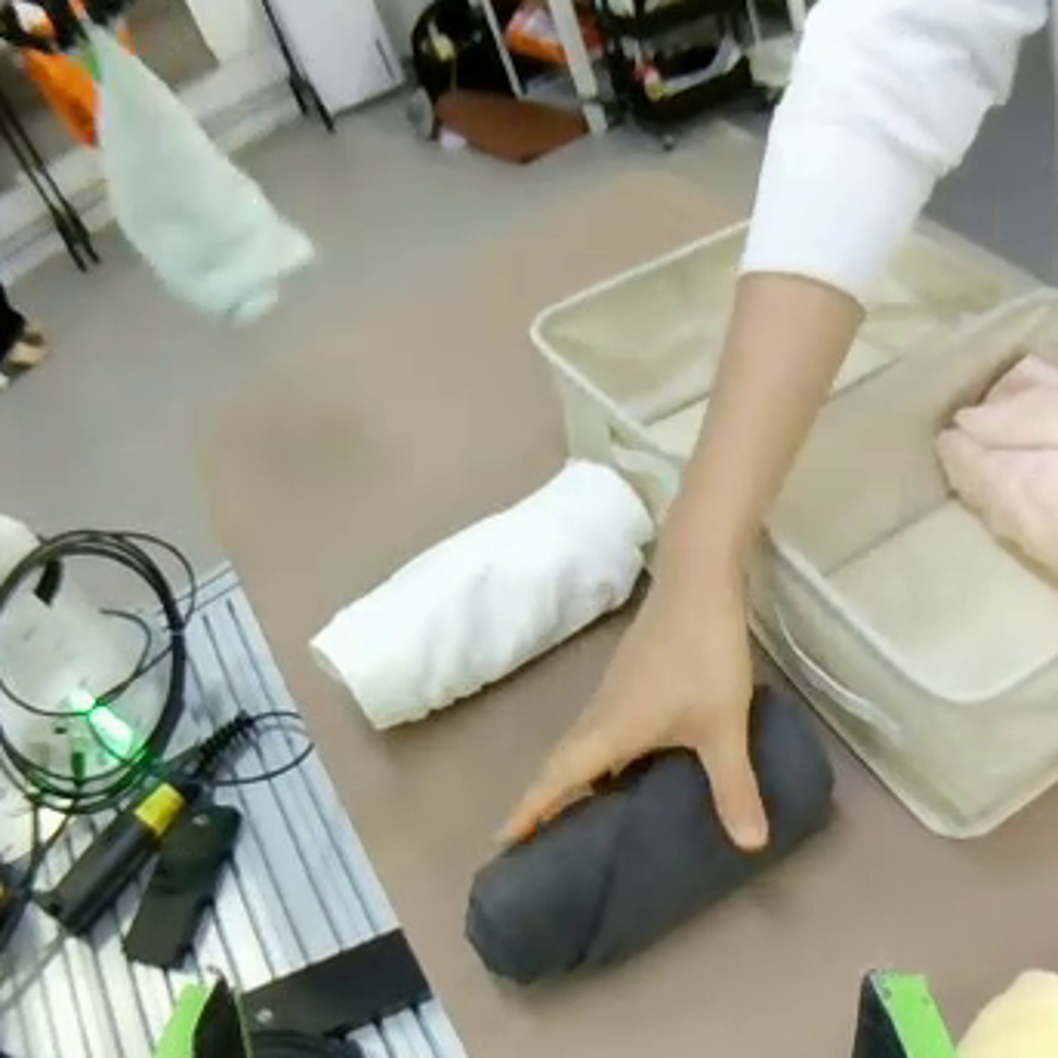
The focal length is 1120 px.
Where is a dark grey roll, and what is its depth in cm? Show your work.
Pixel: (640, 855)
Edge pixels: (483, 956), (818, 743)
Size in pixels = sqrt((818 - 483)**2 + (956 - 743)**2) = 397 px
Actual size ~ 20.9 cm
Depth = focal length * actual size / size in pixels = 1120 * 20.9 / 397 = 59.0 cm
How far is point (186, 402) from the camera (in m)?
2.885
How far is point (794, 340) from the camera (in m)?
0.536
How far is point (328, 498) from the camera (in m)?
0.934
